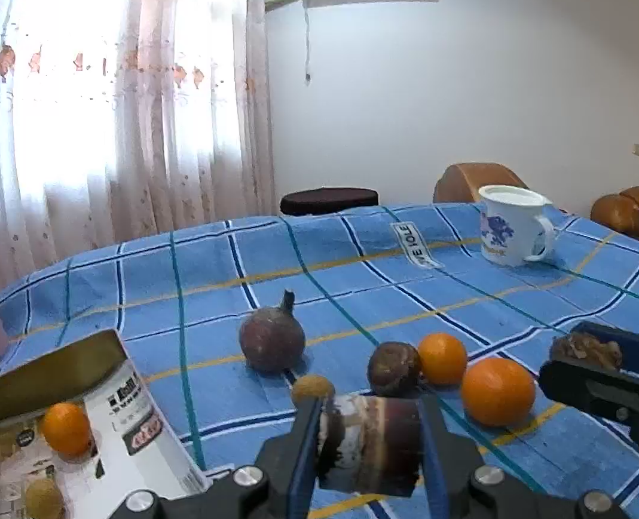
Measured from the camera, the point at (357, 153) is 2.5 m away.
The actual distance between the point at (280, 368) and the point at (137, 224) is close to 1.3 m.
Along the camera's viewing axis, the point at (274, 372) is 0.3 m out.
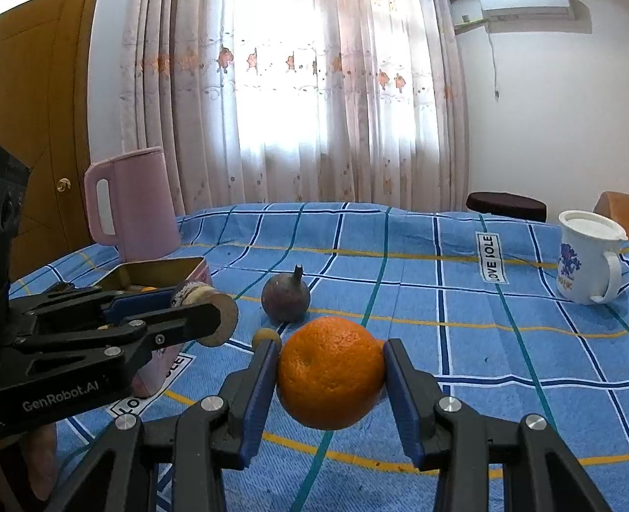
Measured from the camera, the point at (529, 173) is 1.9 m away.
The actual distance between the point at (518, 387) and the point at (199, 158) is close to 1.2 m.
